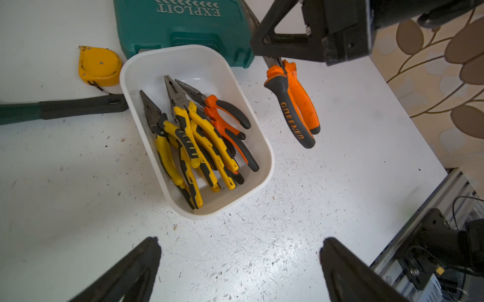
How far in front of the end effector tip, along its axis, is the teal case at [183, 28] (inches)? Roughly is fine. Measured along the approach axis, the fingertips are short of the teal case at [183, 28] by 12 in.
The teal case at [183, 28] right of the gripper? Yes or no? no
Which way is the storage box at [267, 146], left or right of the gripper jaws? With the gripper as reference, the storage box at [267, 146] sits to the right.
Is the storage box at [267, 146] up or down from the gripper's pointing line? To aim directly at the storage box at [267, 146], the end effector must shift, in its own frame, down.
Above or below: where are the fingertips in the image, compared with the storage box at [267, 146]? The fingertips appear below the storage box at [267, 146] in the image.
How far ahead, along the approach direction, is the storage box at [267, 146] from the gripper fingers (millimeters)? The storage box at [267, 146] lies ahead of the gripper tips, along the gripper axis, by 176 mm.
